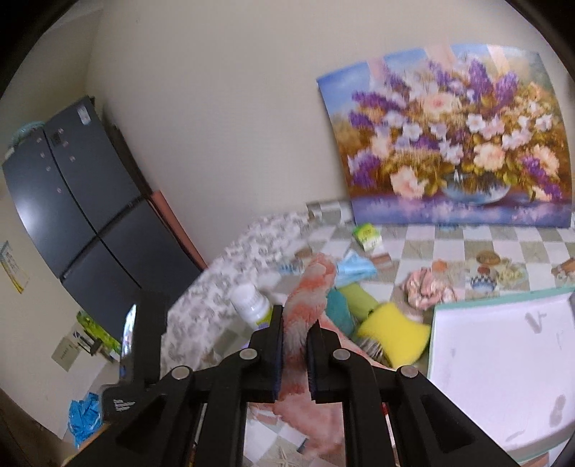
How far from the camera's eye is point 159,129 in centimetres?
88.8

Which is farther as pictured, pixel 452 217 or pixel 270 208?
pixel 270 208

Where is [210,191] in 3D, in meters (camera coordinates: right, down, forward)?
(-0.397, -0.304, 1.008)

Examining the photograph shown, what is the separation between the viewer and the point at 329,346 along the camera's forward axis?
0.278ft

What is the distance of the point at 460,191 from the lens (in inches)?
13.59

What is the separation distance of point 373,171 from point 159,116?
3.466 ft

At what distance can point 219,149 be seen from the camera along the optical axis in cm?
78.7

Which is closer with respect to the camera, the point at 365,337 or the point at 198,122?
the point at 365,337

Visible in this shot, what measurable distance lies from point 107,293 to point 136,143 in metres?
1.012

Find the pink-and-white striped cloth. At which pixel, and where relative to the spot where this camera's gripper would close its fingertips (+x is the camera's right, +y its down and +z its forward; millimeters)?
(305, 308), offset (6, -9, -25)

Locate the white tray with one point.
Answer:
[503,359]

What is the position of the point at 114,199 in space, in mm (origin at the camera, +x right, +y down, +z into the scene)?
(-1163, -355, 1075)

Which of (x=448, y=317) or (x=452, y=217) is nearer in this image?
(x=448, y=317)

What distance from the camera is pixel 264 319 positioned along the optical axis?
0.367 m

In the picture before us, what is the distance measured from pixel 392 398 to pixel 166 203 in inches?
66.59

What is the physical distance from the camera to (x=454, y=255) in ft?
1.085

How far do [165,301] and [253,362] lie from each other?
121 mm

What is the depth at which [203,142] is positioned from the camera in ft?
2.629

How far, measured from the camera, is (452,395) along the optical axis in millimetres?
172
